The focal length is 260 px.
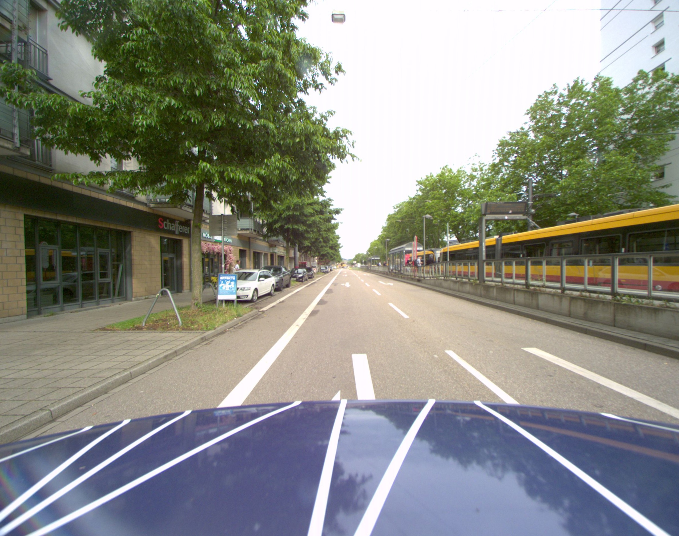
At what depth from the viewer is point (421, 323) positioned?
7.20 metres

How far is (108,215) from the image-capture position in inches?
389

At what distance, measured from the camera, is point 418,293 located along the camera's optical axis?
46.8 feet

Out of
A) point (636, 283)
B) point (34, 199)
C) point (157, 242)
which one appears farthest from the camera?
point (157, 242)

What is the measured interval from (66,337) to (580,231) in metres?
19.1

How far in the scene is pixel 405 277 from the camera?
2272 centimetres

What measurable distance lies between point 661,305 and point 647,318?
59.2 inches

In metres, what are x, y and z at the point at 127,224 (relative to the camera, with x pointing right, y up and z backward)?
(-8.63, 1.78, -10.80)

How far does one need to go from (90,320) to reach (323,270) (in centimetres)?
4699

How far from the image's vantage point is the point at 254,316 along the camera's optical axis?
29.7 ft

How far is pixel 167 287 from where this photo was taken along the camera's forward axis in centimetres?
1535

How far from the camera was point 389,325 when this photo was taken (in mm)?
7163

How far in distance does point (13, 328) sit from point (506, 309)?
546 inches

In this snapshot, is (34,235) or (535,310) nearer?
(535,310)

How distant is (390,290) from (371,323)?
877 centimetres

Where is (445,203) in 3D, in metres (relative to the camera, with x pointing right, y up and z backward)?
(16.92, 10.15, -41.12)

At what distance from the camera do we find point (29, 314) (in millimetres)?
7884

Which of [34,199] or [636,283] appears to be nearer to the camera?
[34,199]

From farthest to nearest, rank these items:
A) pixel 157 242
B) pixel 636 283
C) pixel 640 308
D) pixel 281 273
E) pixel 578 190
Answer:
1. pixel 578 190
2. pixel 281 273
3. pixel 157 242
4. pixel 636 283
5. pixel 640 308

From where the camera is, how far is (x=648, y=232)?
30.3 feet

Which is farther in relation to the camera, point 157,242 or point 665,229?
point 157,242

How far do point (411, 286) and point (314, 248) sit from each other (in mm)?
22255

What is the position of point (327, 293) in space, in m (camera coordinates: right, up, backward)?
(-0.72, -1.57, -15.99)
